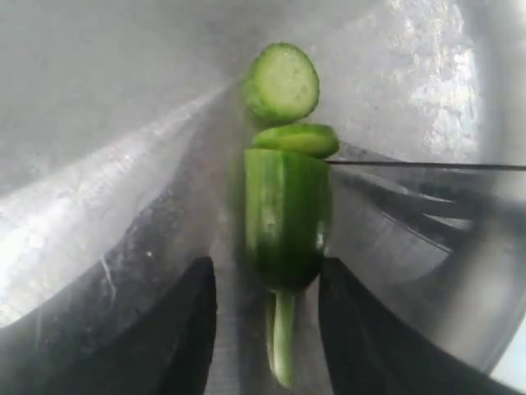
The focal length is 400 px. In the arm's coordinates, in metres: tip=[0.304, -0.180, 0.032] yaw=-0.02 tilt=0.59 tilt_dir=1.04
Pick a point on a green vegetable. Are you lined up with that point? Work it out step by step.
Green vegetable: pixel (287, 217)
Spot straight below the gripper: (267, 287)
Gap right in the image: about 0.001 m
Gap up in the image: about 0.020 m
Image right, in the arm's axes = (cos(yaw), sin(yaw)) = (cos(-0.02), sin(-0.02)) = (1.000, -0.020)
Image up, in the arm's axes = (-sin(yaw), cos(yaw)) = (0.020, 1.000)
Move = gap right * image right + gap up * image up = 0.001 * (1.000, -0.020) + 0.020 * (0.020, 1.000) = (0.001, 0.020) m
New position = tip + move = (0.304, -0.180) + (0.001, 0.020) = (0.305, -0.160) m
Length of the move = sqrt(0.001^2 + 0.020^2) = 0.02002 m
Lined up (within 0.02 m)? 0.02002 >= 0.02, so no
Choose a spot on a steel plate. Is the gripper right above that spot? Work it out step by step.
Steel plate: pixel (116, 98)
Spot straight below the gripper: (267, 287)
Gap right in the image: about -0.045 m
Gap up in the image: about 0.058 m
Image right, in the arm's axes = (cos(yaw), sin(yaw)) = (cos(-0.02), sin(-0.02)) = (1.000, -0.020)
Image up, in the arm's axes = (-sin(yaw), cos(yaw)) = (0.020, 1.000)
Move = gap right * image right + gap up * image up = -0.045 * (1.000, -0.020) + 0.058 * (0.020, 1.000) = (-0.044, 0.059) m
New position = tip + move = (0.304, -0.180) + (-0.044, 0.059) = (0.260, -0.121) m
Length of the move = sqrt((-0.044)^2 + 0.059^2) = 0.074 m
Lined up (within 0.02 m)? 0.074 >= 0.02, so no
